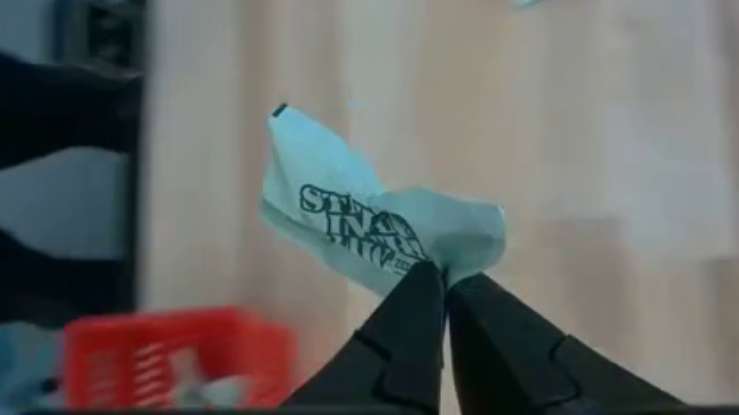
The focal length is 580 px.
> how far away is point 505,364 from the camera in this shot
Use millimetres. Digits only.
70
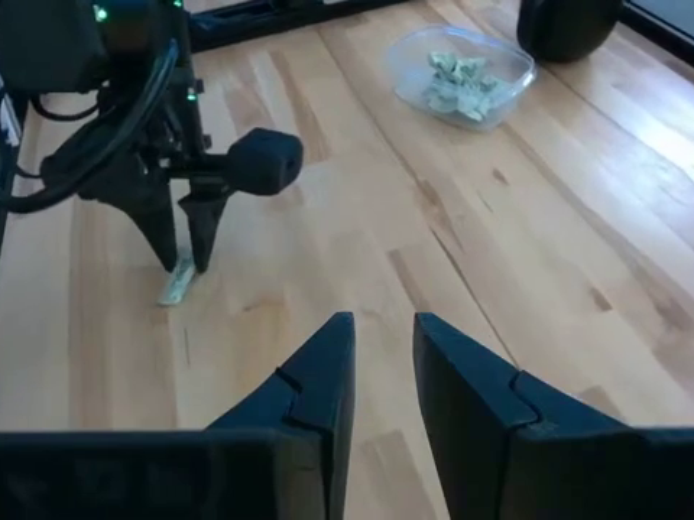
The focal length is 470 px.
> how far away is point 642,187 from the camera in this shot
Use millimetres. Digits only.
403
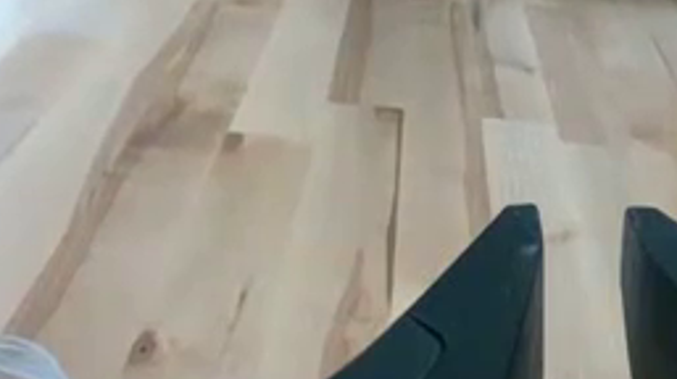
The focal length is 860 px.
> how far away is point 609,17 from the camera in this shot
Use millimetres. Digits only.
605
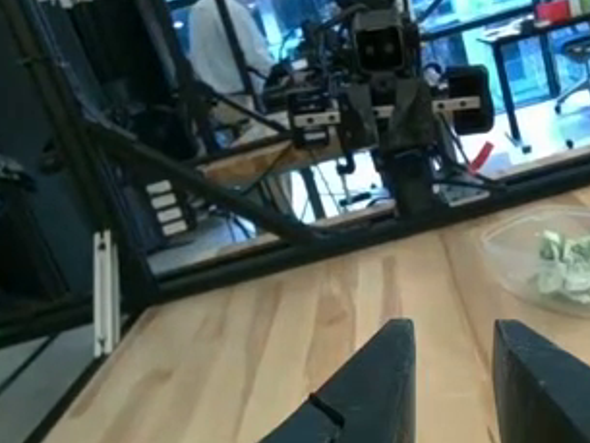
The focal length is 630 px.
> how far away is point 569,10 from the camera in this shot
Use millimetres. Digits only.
4150
